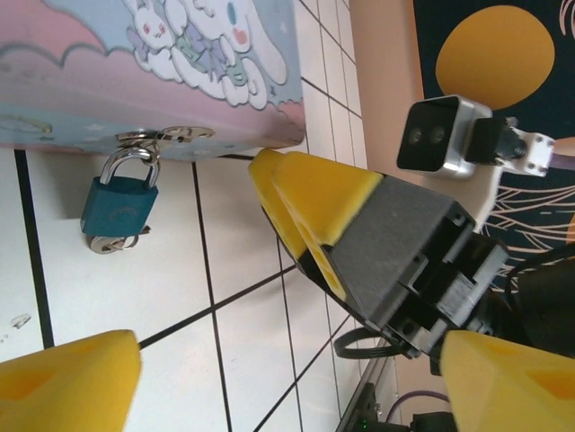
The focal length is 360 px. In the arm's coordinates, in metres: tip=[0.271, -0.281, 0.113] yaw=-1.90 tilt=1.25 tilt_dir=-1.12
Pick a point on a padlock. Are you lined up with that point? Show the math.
Padlock: pixel (120, 202)
Spot straight below the gripper: (50, 337)
Gap right in the picture ≈ 0.003 m
Gap up in the picture ≈ 0.052 m
Picture right, in the arm's axes = (cos(yaw), sin(yaw)) = (cos(-1.90), sin(-1.90)) = (-0.323, -0.946)
Picture up, in the arm's axes = (-sin(yaw), cos(yaw)) = (0.946, -0.323)
Move = gap right × picture right + gap up × picture up = 0.003 × (-0.323, -0.946) + 0.052 × (0.946, -0.323) = (0.048, -0.020) m
Target = tip + move = (0.271, -0.281) + (0.048, -0.020) = (0.319, -0.301) m
Length of the move = √(0.048² + (-0.020)²) = 0.052 m
Lined up (within 0.02 m)? 0.052 ≥ 0.02, so no
